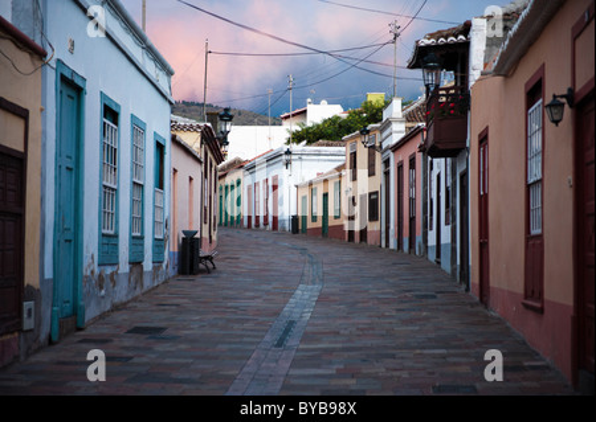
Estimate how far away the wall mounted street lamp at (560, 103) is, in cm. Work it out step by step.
Opposite edges: (573, 88), (548, 118)
Real size: about 36.3 cm
Size in pixels = sqrt((573 - 548)^2 + (118 - 88)^2) = 39 px
Focal length: about 750 px
Depth = focal length * real size / size in pixels = 750 * 36.3 / 39 = 698.1 cm
